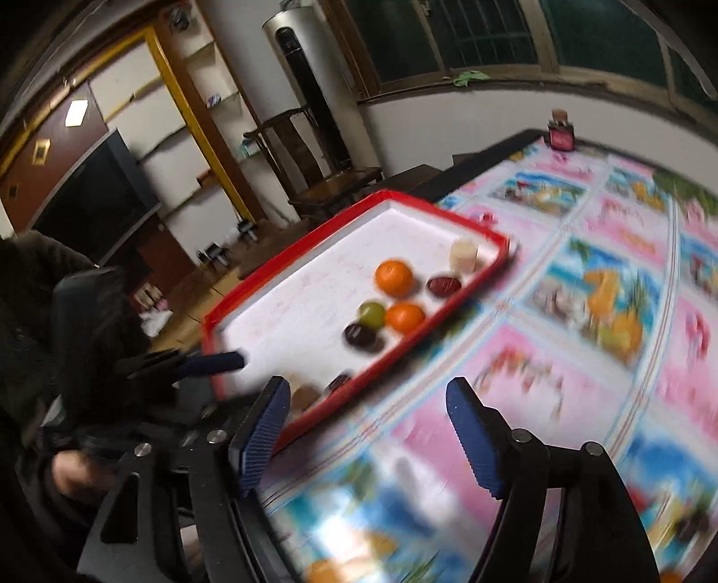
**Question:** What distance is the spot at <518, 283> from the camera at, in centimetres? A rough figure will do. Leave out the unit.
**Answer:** 23

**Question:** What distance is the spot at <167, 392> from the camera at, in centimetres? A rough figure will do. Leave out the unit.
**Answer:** 17

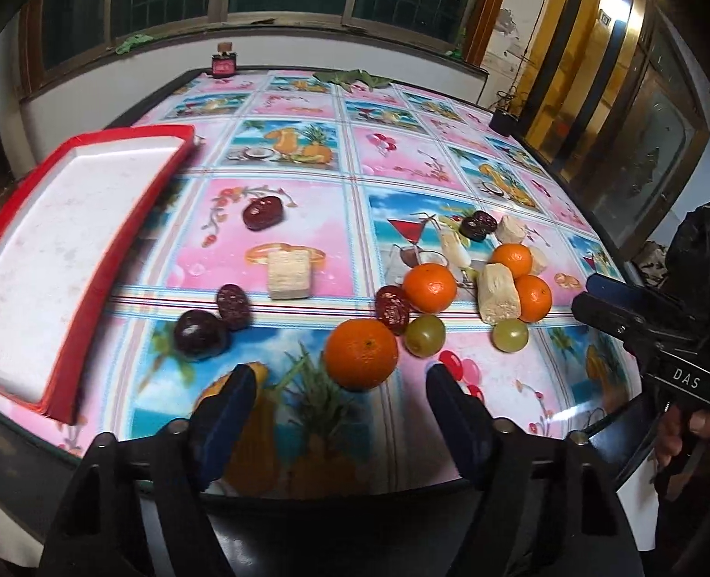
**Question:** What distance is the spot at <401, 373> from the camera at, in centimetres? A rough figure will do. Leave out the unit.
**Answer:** 16

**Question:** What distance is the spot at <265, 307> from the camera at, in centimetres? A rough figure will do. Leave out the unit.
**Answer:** 16

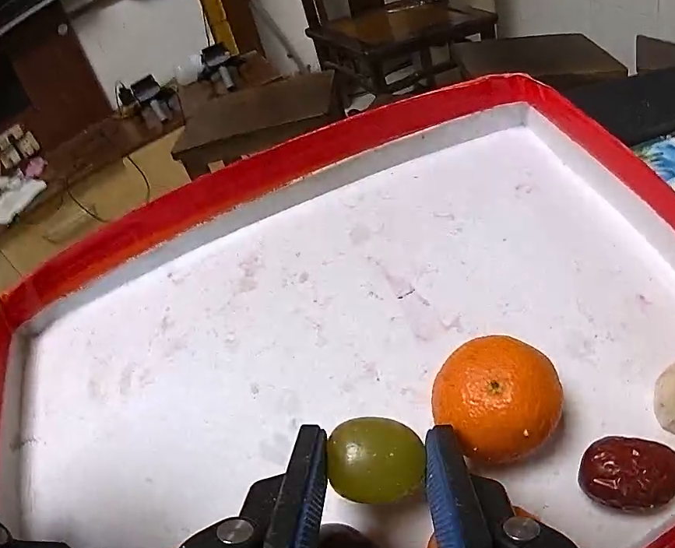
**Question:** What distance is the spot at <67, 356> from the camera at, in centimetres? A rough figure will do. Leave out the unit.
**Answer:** 20

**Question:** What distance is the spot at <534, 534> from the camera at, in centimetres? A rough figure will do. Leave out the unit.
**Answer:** 7

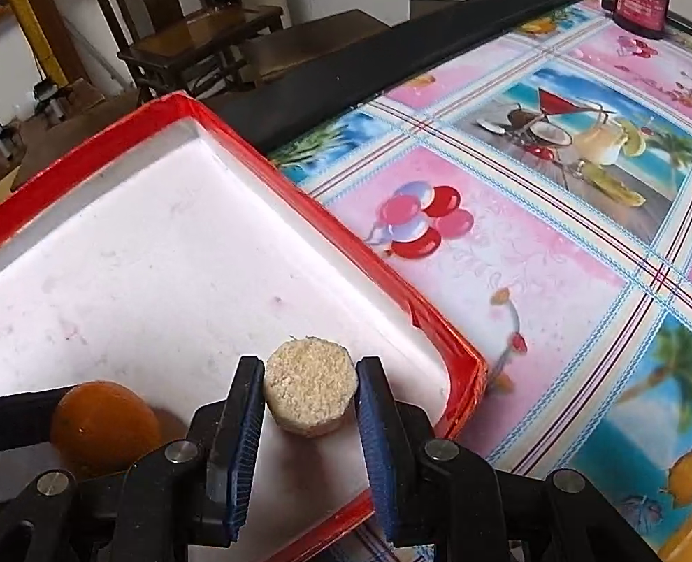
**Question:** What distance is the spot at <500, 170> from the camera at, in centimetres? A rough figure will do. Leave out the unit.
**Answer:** 20

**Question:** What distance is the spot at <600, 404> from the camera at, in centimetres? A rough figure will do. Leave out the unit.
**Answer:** 13

